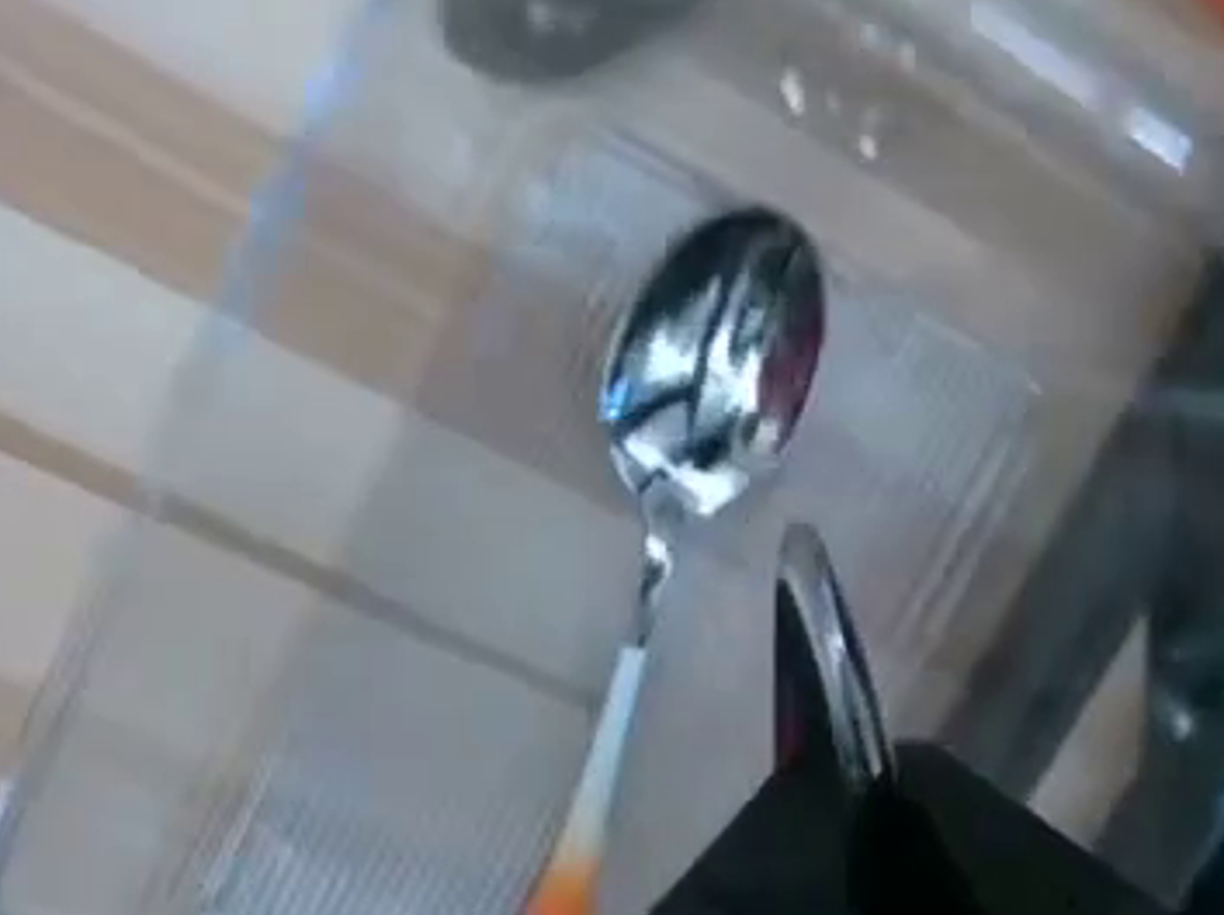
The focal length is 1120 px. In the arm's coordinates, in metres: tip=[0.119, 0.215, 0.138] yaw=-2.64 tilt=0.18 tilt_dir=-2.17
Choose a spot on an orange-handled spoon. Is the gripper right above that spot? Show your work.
Orange-handled spoon: pixel (684, 455)
Where the gripper would land: (710, 515)
Offset right in the picture ≈ -0.005 m
Offset up in the picture ≈ 0.013 m
Picture right, in the arm's axes = (cos(yaw), sin(yaw)) = (cos(-2.64), sin(-2.64)) = (-0.877, -0.481)
Picture up, in the arm's axes = (-sin(yaw), cos(yaw)) = (0.481, -0.877)
Move = offset right × picture right + offset up × picture up = -0.005 × (-0.877, -0.481) + 0.013 × (0.481, -0.877) = (0.011, -0.009) m
New position = tip + move = (0.119, 0.215) + (0.011, -0.009) = (0.130, 0.206) m
Distance to move = √(0.011² + (-0.009)²) = 0.014 m
Lined up (within 0.02 m)? 0.014 < 0.02, so yes
